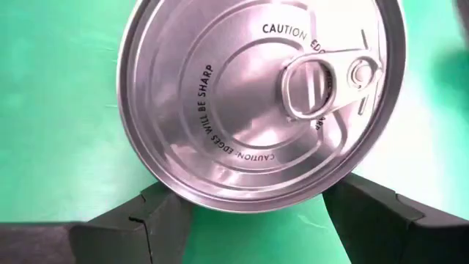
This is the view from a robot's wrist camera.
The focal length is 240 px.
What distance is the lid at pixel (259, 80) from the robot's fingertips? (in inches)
~2.0 inches
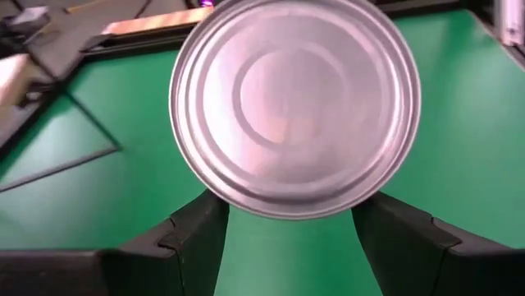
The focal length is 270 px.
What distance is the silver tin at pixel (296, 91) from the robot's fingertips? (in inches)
~1.7 inches
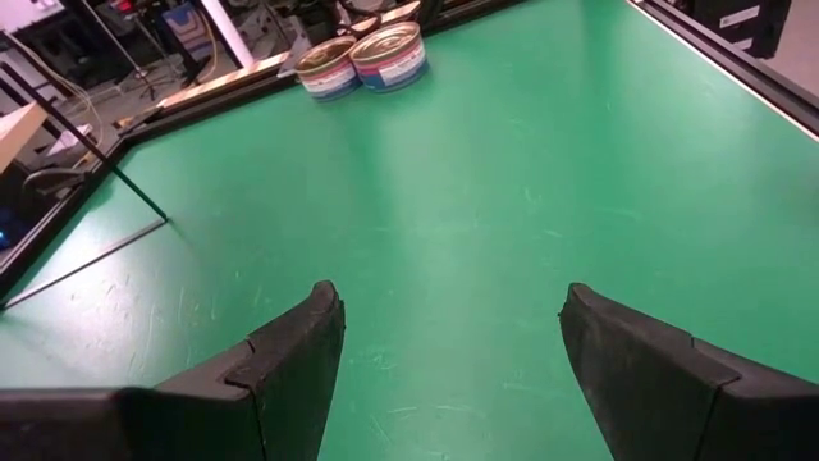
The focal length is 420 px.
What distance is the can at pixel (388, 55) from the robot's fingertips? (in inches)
~15.9 inches
